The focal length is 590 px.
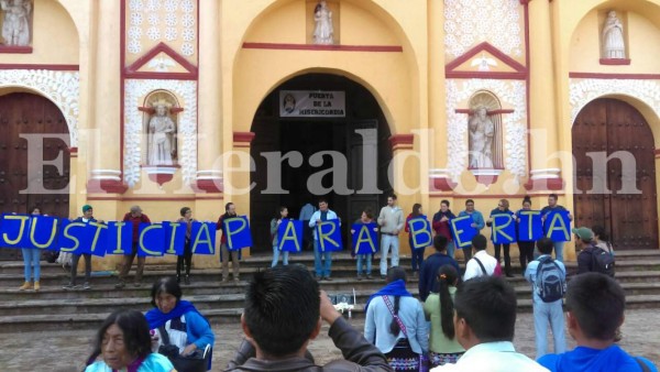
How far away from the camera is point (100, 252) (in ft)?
34.9

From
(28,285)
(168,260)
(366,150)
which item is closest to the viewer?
(28,285)

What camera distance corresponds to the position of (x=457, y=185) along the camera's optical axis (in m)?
13.4

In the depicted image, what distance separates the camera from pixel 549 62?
13500 millimetres

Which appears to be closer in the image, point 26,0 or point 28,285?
point 28,285

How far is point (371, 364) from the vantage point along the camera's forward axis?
2.06m

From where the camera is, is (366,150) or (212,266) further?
(366,150)

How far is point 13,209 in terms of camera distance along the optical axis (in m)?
12.8

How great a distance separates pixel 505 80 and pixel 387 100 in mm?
2804

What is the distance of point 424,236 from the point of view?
1160 cm

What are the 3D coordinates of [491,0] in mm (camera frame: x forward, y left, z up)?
(13812, -3779, 4347)

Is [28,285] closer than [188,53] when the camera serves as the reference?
Yes

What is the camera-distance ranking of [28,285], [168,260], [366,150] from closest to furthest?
[28,285] → [168,260] → [366,150]

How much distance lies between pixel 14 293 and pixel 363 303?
6.24m

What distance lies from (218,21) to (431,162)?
5.59 metres

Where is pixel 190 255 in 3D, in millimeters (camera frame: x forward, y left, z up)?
(11312, 2673, -1342)

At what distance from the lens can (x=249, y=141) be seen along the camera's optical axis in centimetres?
1300

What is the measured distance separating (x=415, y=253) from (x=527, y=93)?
4.98 m

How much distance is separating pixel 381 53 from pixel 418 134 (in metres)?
2.12

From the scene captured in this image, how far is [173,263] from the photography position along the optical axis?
12570 millimetres

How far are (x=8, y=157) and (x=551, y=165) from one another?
39.4ft

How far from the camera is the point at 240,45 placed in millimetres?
12602

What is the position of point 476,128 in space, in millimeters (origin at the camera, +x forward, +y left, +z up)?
(13656, -3405, 1339)
